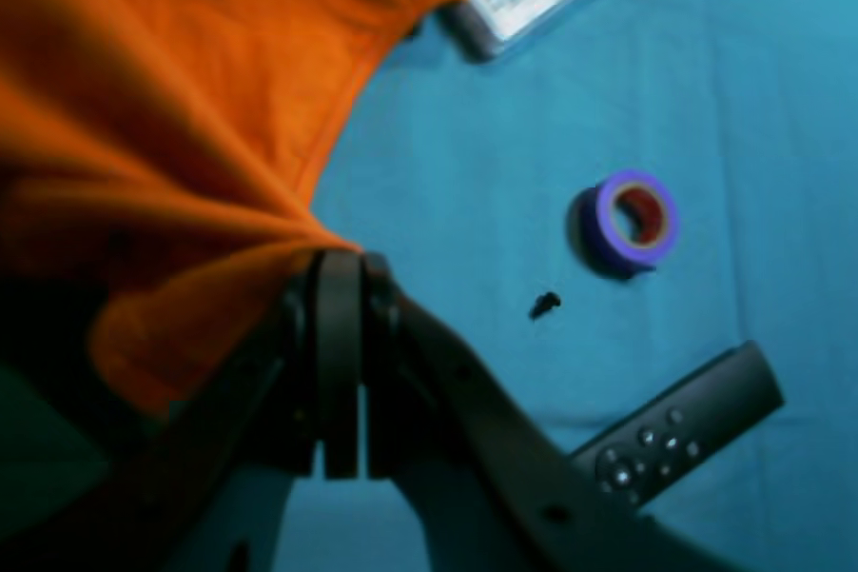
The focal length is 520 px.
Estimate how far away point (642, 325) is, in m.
0.287
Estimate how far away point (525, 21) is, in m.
0.272
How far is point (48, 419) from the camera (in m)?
0.208
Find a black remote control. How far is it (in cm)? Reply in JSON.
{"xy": [680, 435], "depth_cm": 27.0}
